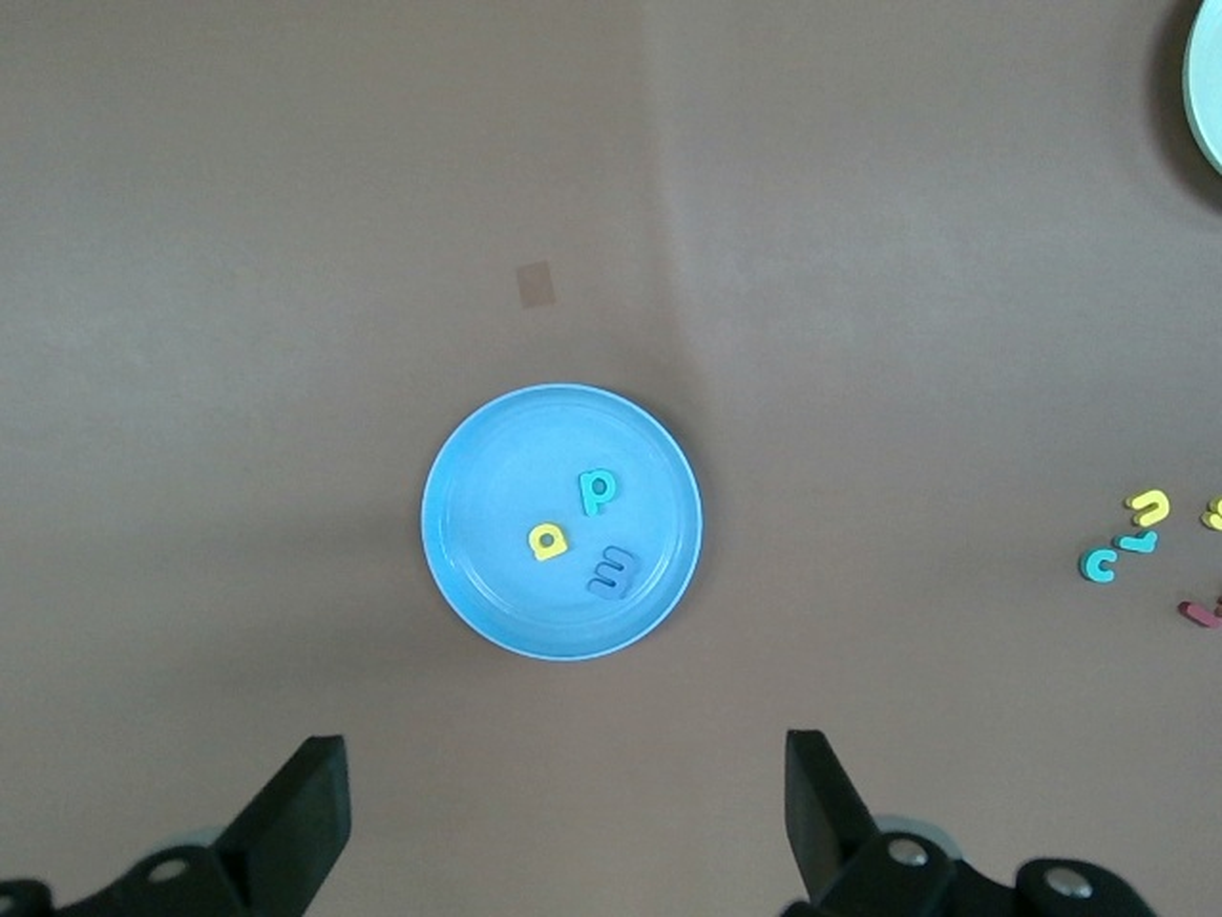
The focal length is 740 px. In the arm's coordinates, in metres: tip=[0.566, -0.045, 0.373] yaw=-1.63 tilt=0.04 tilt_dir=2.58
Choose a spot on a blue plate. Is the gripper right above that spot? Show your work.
Blue plate: pixel (562, 524)
Where the gripper would land: (614, 488)
Error right in the image ≈ -0.039 m
Error up in the image ≈ -0.026 m
Image right, in the arm's axes = (cos(yaw), sin(yaw)) = (cos(-1.63), sin(-1.63)) = (-0.059, -0.998)
Image up, in the arm's axes = (-sin(yaw), cos(yaw)) = (0.998, -0.059)
Move = error right × image right + error up × image up = -0.039 × (-0.059, -0.998) + (-0.026) × (0.998, -0.059) = (-0.024, 0.040) m
New position = tip + move = (0.566, -0.045) + (-0.024, 0.040) = (0.542, -0.005) m
Distance to move = √((-0.024)² + 0.040²) = 0.047 m
Lined up (within 0.02 m)? 0.047 ≥ 0.02, so no
